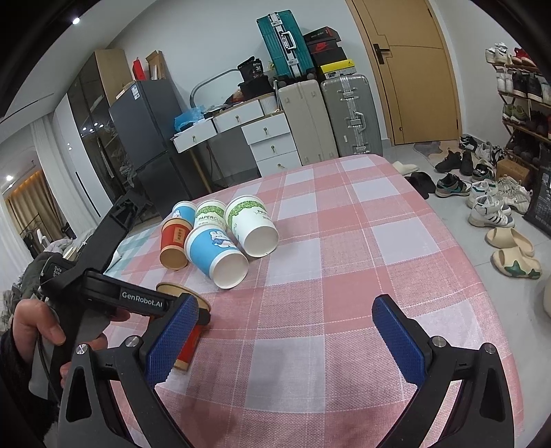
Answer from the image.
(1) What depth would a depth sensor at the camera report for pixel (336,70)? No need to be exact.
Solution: About 1188mm from the camera.
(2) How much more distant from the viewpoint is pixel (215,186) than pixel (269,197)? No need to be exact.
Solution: That's about 1644mm.
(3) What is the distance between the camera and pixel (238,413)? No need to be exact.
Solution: 137mm or so.
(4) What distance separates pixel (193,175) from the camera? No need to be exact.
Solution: Estimated at 1877mm.
